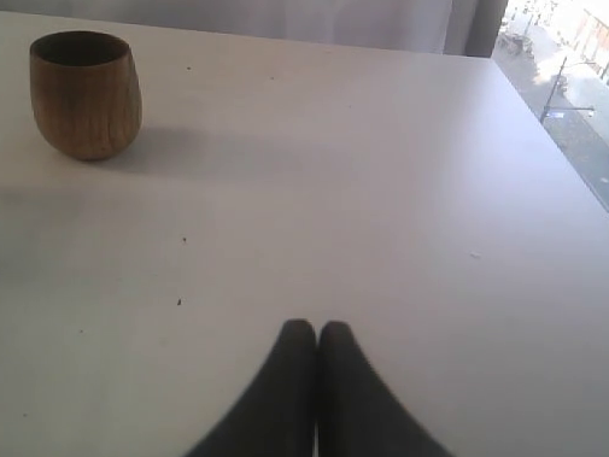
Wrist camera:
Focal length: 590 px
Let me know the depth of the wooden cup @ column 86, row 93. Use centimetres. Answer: 41.5 centimetres
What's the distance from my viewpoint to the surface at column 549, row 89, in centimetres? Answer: 234.2 centimetres
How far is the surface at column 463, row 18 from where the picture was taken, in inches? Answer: 30.9 inches
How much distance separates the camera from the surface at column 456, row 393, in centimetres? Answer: 31.1 centimetres
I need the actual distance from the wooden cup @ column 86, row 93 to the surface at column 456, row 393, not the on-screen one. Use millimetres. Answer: 310 millimetres
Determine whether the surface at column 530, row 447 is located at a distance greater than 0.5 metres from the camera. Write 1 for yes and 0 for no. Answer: 0
